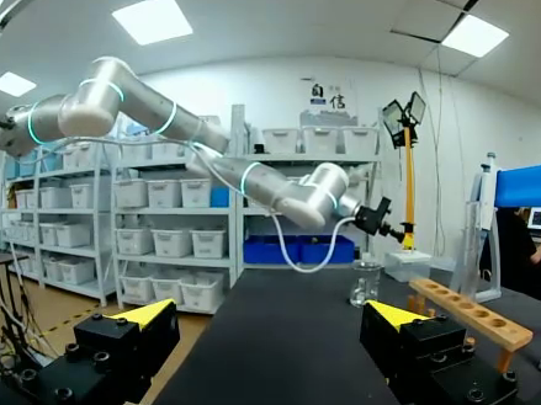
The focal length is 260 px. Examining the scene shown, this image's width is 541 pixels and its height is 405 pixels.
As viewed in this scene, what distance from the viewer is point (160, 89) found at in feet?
8.73

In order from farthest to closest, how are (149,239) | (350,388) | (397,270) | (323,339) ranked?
1. (149,239)
2. (397,270)
3. (323,339)
4. (350,388)

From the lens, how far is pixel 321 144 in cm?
202.0

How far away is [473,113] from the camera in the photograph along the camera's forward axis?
2.41 m

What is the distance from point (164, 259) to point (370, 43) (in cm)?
286.1

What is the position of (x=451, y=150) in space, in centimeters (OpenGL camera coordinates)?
(207.2, 61.5, -242.0)

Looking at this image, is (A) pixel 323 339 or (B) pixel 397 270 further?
(B) pixel 397 270

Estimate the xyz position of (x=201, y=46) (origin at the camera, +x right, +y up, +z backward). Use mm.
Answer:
(-723, 1654, -2319)

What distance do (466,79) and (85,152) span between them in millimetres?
4586

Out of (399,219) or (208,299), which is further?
(399,219)

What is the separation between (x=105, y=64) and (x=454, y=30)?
274.8 cm

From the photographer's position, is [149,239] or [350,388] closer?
[350,388]

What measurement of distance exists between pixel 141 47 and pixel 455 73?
367.6cm

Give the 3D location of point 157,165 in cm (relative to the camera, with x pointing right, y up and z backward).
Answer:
(-101.6, 33.8, -217.0)

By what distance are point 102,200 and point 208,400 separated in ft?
8.68

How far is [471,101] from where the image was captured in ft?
7.91

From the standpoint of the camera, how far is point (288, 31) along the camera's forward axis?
2.12m

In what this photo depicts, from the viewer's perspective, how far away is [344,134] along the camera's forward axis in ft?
6.55

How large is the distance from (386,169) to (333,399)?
2563 mm

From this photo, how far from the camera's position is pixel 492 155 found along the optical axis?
0.34 meters

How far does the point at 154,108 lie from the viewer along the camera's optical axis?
587 mm

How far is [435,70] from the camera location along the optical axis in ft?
7.93

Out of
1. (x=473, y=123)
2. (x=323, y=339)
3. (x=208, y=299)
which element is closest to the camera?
(x=323, y=339)
